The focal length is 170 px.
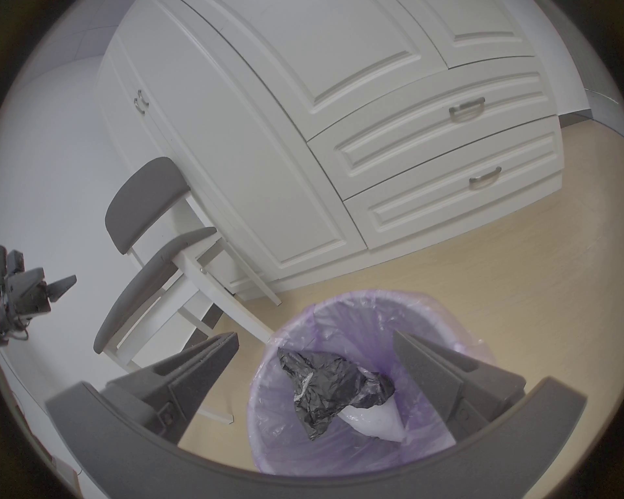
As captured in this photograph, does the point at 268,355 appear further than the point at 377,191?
No

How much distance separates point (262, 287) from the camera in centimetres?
69.5

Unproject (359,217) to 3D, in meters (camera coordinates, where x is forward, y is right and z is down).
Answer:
(0.474, 0.138, -0.092)

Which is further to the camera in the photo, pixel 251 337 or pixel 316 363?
pixel 251 337

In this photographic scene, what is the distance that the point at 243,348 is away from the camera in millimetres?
613

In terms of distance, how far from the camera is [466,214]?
0.385 meters

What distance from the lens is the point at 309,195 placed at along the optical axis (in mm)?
471

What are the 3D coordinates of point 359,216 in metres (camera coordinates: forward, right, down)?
(0.472, 0.137, -0.096)

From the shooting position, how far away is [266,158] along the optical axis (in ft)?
1.408

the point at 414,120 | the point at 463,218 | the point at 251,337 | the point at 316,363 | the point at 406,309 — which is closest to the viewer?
the point at 406,309

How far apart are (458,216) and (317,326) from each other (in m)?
0.498

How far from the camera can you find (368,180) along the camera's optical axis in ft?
1.332

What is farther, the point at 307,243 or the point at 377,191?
the point at 307,243

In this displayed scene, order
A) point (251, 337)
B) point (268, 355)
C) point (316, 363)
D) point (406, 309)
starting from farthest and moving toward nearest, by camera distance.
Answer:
point (251, 337), point (268, 355), point (316, 363), point (406, 309)

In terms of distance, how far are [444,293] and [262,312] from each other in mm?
717

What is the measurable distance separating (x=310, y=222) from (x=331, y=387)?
17.29 inches

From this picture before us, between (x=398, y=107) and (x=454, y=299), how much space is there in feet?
1.508

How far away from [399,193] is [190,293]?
52.0cm

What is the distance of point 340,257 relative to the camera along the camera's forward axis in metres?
0.579

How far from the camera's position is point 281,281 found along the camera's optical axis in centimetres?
74.7

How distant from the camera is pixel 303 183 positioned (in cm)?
45.2

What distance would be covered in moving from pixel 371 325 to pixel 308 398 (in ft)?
0.363

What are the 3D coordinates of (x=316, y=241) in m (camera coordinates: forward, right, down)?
(0.564, 0.016, -0.026)
